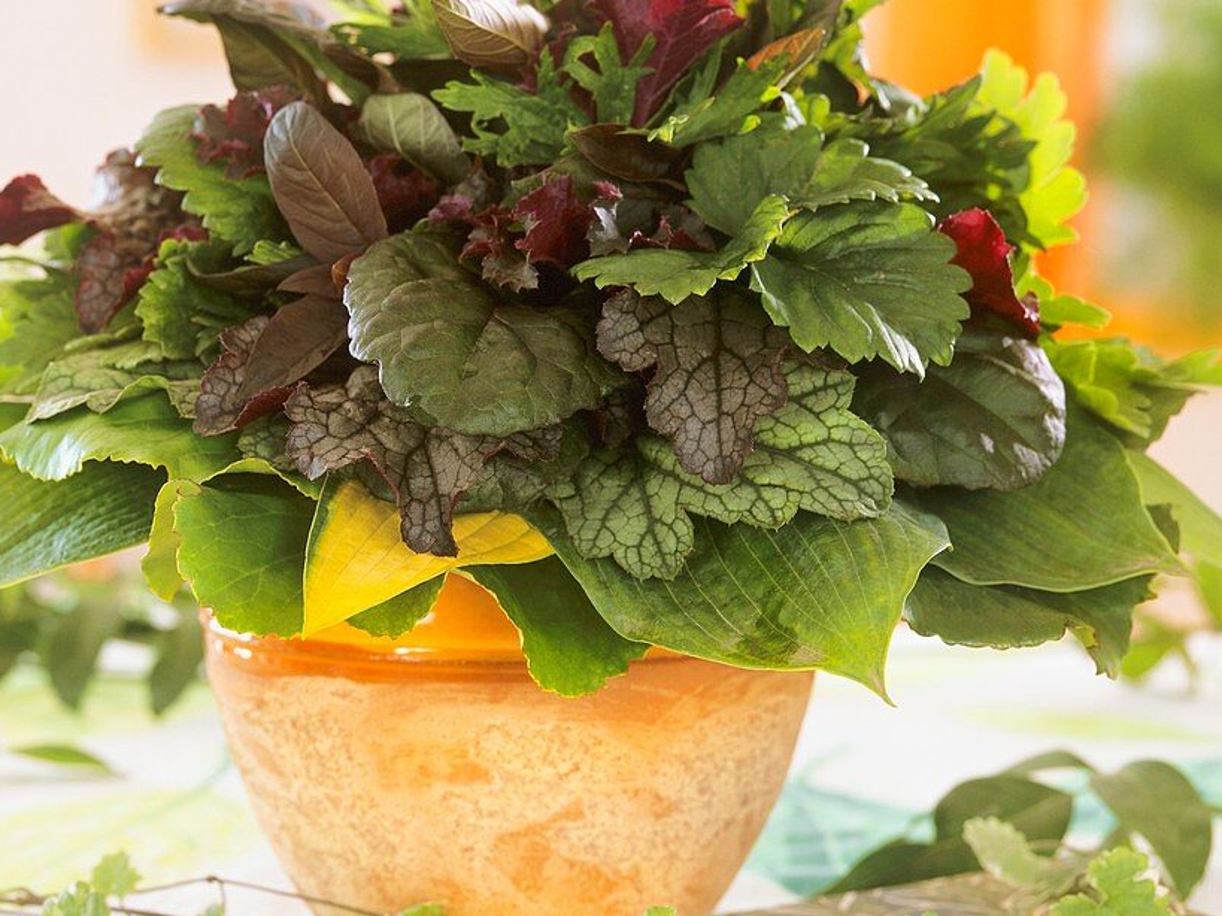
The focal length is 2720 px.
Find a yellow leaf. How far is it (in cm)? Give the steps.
Position in the image: (385, 561)
Opposite edges: (306, 564), (536, 531)
Span in pixels = sqrt((536 - 306)^2 + (564 - 531)^2) = 232 px
True span: about 6.5 cm
Depth = focal length * true span / span in pixels = 2720 * 6.5 / 232 = 76.2 cm
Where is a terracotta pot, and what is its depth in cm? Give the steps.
Position in the image: (502, 782)
Opposite edges: (232, 748), (769, 812)
Span in pixels = sqrt((769 - 232)^2 + (812 - 748)^2) = 541 px
True span: about 16.6 cm
Depth = focal length * true span / span in pixels = 2720 * 16.6 / 541 = 83.5 cm
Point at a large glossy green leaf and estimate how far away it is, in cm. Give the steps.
Position in the image: (775, 594)
Opposite edges: (594, 603), (945, 545)
Span in pixels = sqrt((945 - 594)^2 + (603 - 545)^2) = 356 px
True span: about 10.0 cm
Depth = focal length * true span / span in pixels = 2720 * 10.0 / 356 = 76.4 cm
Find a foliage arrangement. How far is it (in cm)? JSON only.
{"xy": [584, 325], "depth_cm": 79.0}
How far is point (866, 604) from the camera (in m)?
0.759
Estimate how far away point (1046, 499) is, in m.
0.834
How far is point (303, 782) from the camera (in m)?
0.843
